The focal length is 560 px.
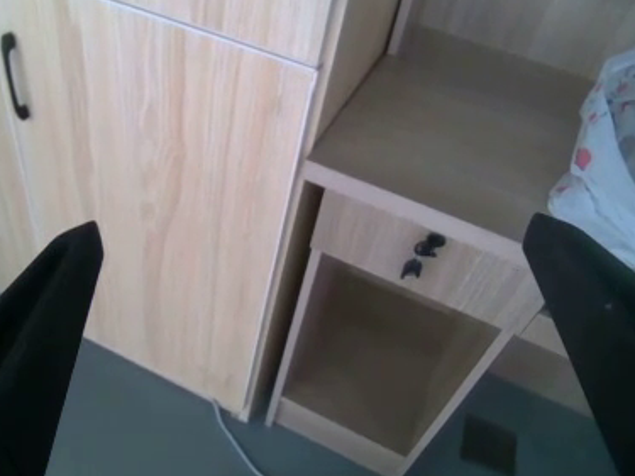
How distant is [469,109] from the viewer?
72.6 centimetres

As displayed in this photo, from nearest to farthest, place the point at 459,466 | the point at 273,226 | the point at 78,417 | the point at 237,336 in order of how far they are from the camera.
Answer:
the point at 273,226 < the point at 237,336 < the point at 78,417 < the point at 459,466

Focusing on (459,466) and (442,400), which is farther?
(459,466)

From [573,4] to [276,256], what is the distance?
514 mm

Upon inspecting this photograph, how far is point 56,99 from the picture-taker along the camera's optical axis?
2.129 ft

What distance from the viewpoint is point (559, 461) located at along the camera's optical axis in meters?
1.061

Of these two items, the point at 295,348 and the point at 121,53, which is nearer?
the point at 121,53

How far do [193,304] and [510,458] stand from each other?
656 millimetres

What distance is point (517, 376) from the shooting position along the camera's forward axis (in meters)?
1.140

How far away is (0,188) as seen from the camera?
79.0 cm

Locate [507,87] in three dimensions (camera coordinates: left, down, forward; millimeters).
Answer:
(-246, -198, 780)

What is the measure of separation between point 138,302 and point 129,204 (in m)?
0.195

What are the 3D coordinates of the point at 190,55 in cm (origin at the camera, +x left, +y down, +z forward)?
(12.9, -18.3, 56.0)

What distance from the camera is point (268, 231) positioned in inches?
26.34

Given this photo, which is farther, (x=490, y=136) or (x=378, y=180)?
(x=490, y=136)

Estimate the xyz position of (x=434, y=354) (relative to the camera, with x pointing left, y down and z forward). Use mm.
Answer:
(-208, 214, 1042)

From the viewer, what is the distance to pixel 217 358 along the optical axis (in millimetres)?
864

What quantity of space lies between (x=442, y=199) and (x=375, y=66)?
0.246m

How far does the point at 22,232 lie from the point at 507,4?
2.571 ft

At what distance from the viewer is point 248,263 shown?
712 millimetres

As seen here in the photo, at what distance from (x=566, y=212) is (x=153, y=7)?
456 mm

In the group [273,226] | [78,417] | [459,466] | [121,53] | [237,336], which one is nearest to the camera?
[121,53]

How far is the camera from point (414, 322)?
1.078m
